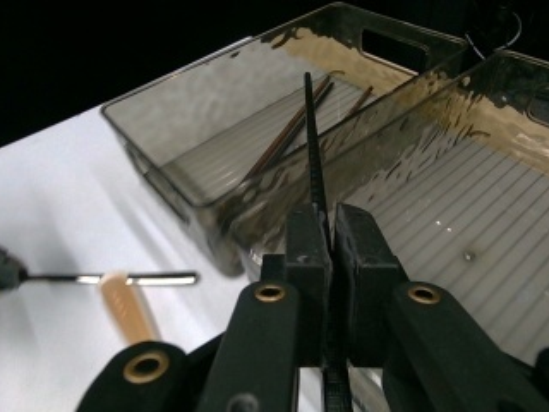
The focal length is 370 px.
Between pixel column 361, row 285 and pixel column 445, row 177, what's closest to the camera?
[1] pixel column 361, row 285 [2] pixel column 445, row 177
[1]

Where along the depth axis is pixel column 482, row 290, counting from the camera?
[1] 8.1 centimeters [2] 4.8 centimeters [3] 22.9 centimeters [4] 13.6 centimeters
[3]

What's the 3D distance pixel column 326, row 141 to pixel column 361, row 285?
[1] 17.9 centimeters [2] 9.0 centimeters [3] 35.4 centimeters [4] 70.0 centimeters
[1]

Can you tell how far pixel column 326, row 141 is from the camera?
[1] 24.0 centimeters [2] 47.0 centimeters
[1]

